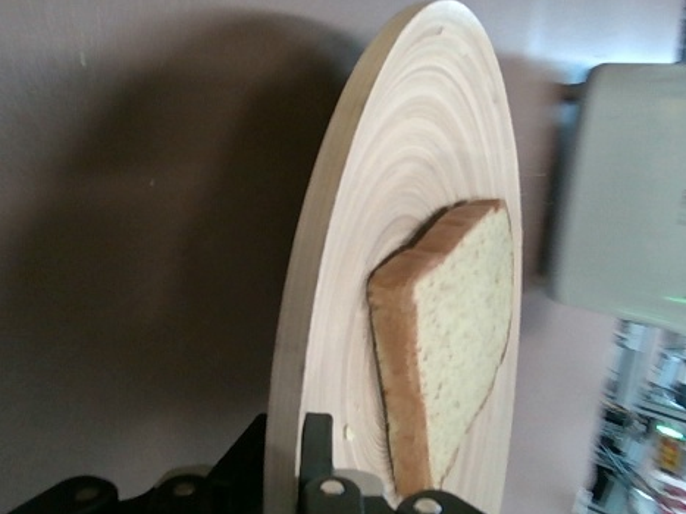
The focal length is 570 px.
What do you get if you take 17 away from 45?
It's 28

Is the spot at pixel (566,84) located more distant from the camera compared to the spot at pixel (77,102)? Reply YES or NO.
YES

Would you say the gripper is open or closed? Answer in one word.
Closed

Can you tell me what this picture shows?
A black gripper is at the edge of a round, pale wooden board with a slice of bread on it, with a whitish boxy object to the right and a blurry, cluttered background.

Is the plate seen at (419,174) nearer the camera than the spot at pixel (85,250), or is it the reverse?
Should be the spot at pixel (85,250).

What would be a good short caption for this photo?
A slice of bread on a round wooden board beside a black gripper.

Can you tell if the toast seen at (453,320) is closer to the camera than the spot at pixel (162,85)? Reply YES or NO.
NO

From this vantage point, how far off is the spot at pixel (384,151)?
Looks like 20.7 cm.

